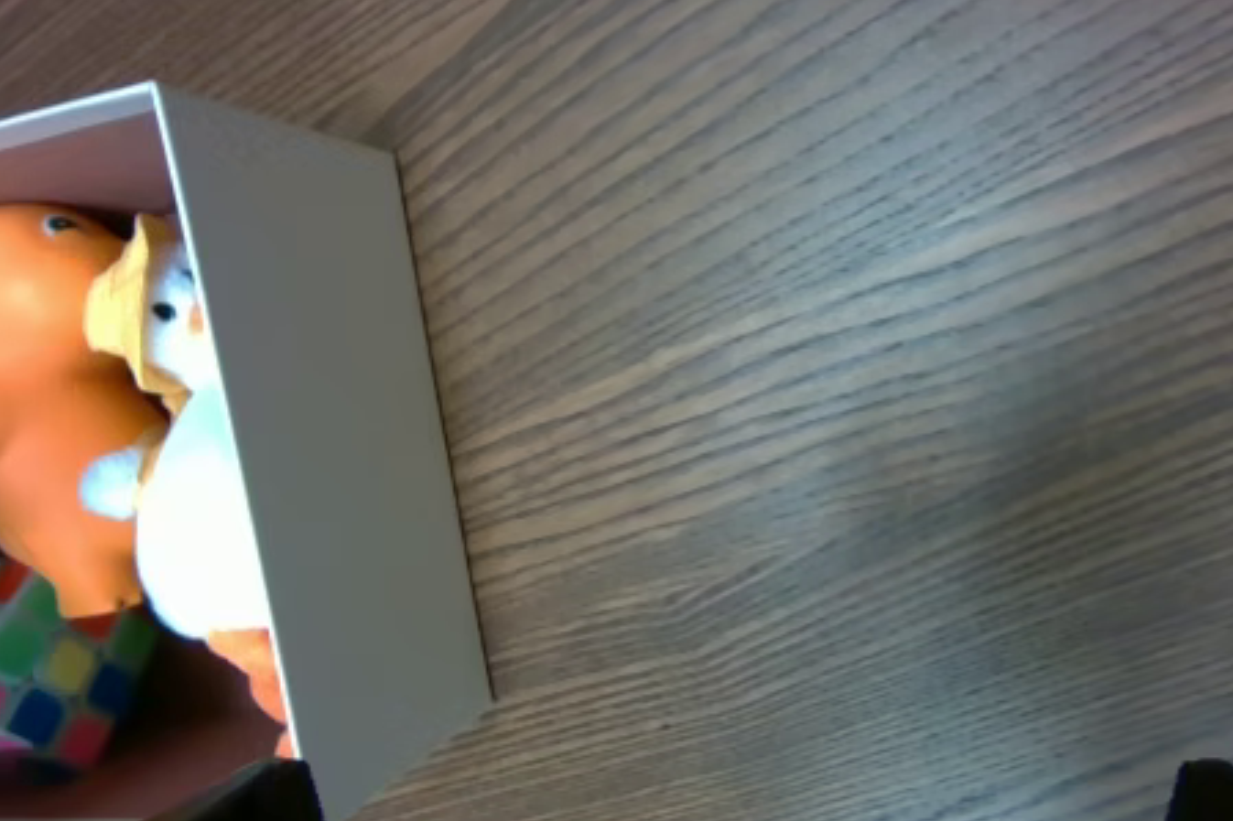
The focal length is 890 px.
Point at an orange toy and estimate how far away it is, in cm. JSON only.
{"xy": [42, 407], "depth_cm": 27.6}
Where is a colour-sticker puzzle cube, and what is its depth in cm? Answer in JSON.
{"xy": [6, 682], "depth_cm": 28.3}
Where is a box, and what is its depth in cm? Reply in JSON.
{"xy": [281, 190], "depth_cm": 23.3}
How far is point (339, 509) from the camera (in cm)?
24.3
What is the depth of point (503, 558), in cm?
30.4
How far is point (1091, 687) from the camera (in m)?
0.26
